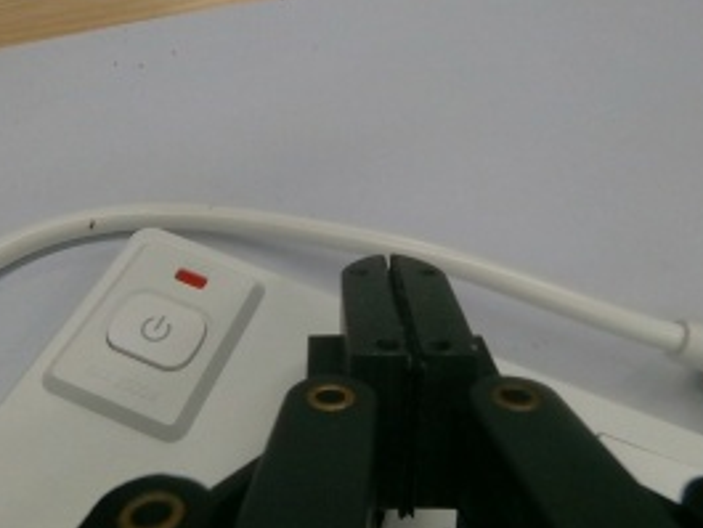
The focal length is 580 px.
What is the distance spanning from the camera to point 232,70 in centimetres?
20.8

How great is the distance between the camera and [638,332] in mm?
136

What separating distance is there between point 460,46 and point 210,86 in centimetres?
10.5

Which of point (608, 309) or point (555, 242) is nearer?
point (608, 309)

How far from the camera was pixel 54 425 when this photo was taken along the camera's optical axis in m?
0.099

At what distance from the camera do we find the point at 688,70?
0.252 meters

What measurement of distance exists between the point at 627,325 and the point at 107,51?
0.189 m

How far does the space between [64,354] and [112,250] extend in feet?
0.172

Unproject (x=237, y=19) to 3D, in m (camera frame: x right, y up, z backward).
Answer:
(-0.045, 0.096, -0.227)

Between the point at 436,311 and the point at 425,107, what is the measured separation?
0.456 ft

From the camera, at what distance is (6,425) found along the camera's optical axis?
3.86 inches

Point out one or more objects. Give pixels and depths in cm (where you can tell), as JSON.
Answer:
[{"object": "cable", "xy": [298, 234]}, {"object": "red indicator", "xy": [189, 277], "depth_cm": 12.0}, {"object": "power button", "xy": [155, 330], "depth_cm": 11.1}, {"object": "strip", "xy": [30, 484], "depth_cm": 9.3}]

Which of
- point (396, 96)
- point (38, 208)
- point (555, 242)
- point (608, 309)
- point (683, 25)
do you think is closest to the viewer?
point (608, 309)

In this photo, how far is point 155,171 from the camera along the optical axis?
0.567ft

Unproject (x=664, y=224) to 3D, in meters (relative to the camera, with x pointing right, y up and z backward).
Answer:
(0.102, 0.013, -0.191)

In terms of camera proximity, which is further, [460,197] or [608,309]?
[460,197]

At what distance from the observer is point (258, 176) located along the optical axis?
17.8 centimetres

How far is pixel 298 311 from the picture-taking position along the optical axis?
0.396 feet
